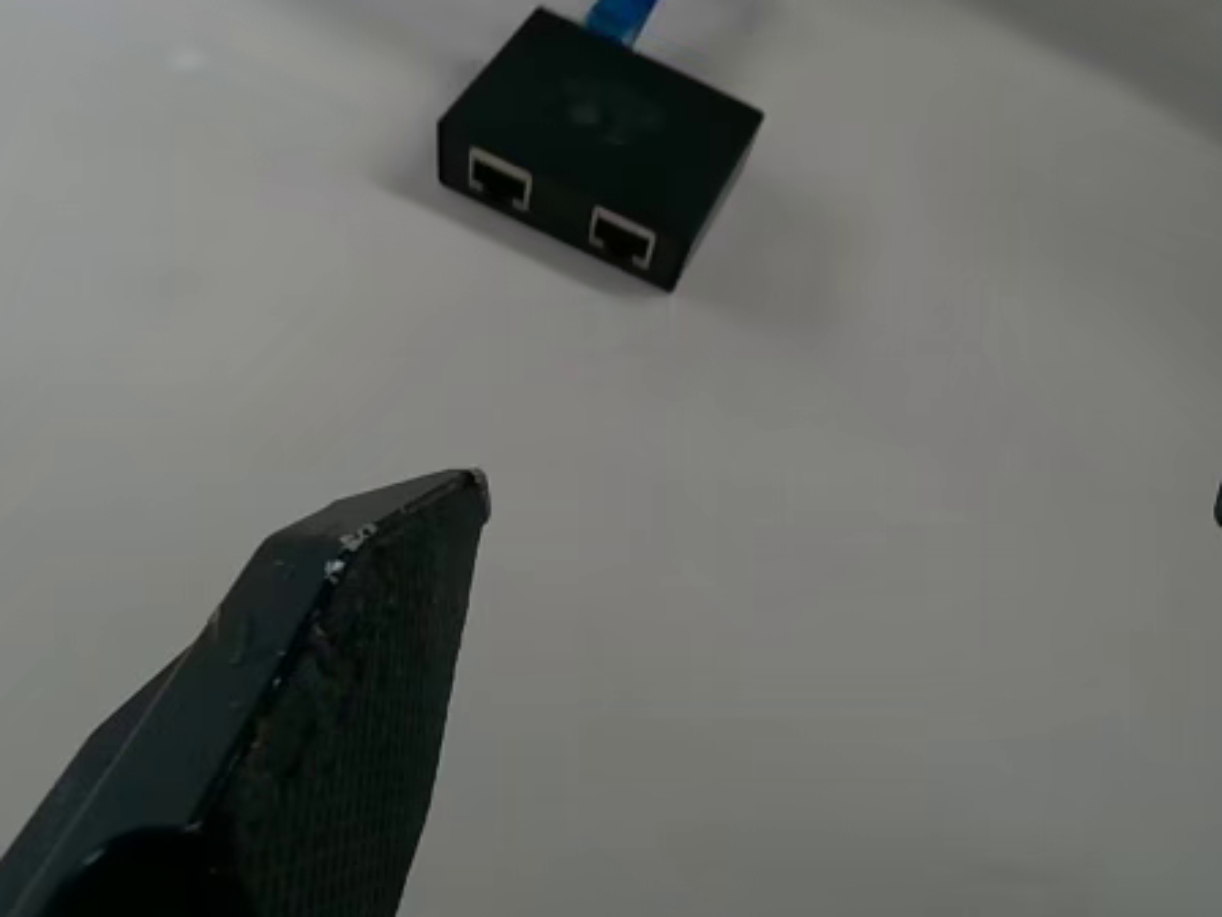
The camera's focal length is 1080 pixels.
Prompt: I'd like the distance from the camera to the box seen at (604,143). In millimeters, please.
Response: 201mm

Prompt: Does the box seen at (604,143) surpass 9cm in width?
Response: no

